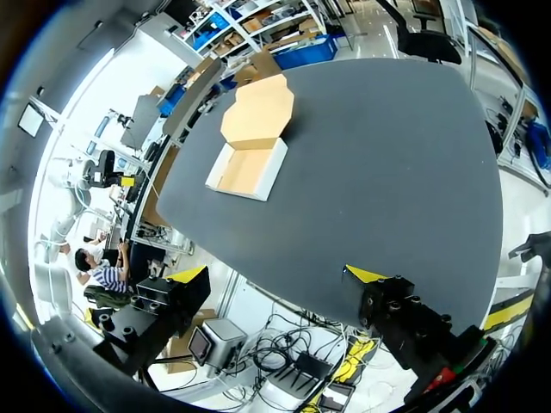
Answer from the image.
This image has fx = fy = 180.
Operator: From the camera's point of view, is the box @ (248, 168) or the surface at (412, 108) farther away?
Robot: box @ (248, 168)
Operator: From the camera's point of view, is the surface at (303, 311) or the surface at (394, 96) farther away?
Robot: surface at (303, 311)
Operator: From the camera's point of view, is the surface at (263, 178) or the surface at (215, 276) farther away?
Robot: surface at (215, 276)
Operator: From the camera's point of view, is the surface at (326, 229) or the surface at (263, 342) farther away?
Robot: surface at (263, 342)
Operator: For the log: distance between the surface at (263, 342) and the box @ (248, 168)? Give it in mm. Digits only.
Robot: 1020
